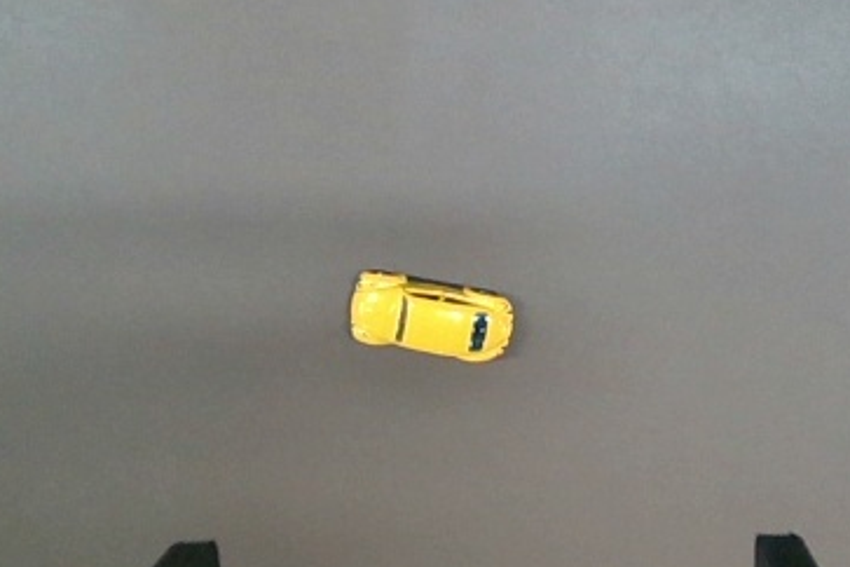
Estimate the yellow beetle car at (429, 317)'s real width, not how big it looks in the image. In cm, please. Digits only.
4.5
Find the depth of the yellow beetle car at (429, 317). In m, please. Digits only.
0.574
